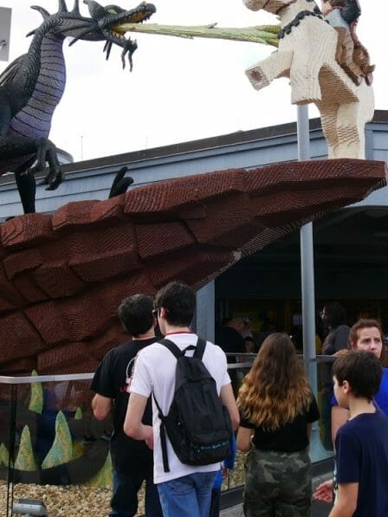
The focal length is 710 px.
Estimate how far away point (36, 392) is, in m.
3.781
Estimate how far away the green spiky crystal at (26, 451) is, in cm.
370.3
